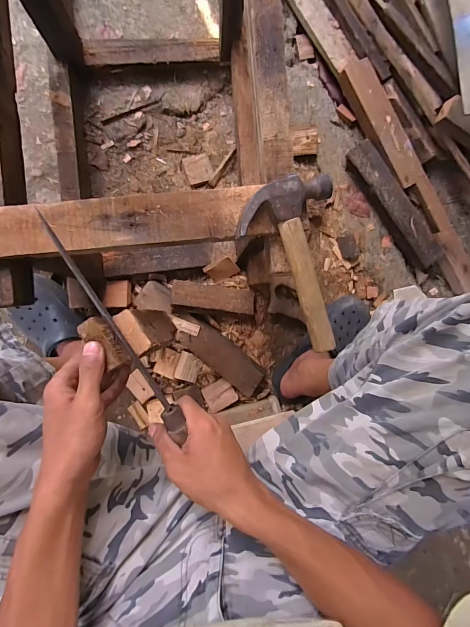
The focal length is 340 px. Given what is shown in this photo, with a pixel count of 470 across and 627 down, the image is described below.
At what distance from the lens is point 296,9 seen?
2.485ft

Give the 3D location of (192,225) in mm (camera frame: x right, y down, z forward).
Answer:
(-52, -109, 428)

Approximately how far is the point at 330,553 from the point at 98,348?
0.290 m

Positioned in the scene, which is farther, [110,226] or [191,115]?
[191,115]

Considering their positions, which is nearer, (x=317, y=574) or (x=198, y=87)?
(x=317, y=574)

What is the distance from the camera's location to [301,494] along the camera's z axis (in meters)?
0.401

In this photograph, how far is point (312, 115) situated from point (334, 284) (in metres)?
0.388

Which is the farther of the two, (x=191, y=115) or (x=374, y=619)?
(x=191, y=115)

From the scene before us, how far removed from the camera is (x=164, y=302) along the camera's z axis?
2.424ft

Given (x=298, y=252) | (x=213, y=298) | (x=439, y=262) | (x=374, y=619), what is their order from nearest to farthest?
(x=374, y=619)
(x=298, y=252)
(x=213, y=298)
(x=439, y=262)

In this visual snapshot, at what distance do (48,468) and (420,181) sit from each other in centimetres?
84.8

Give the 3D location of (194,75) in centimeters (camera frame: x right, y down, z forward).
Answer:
(-9.1, -53.5, 77.5)

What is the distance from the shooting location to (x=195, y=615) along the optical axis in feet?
1.018

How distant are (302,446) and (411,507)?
0.432 feet

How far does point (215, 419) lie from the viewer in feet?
1.187

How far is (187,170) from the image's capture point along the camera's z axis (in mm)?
778

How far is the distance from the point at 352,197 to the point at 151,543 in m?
0.757

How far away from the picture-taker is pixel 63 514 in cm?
30.5

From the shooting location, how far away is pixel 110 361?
13.34 inches

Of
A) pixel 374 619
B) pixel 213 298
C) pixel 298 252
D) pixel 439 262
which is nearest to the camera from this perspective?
pixel 374 619

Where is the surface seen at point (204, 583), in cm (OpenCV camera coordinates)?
(-2.9, 25.8, 32.9)

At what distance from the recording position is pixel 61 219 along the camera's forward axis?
417 millimetres

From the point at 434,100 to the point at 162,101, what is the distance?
0.600 m
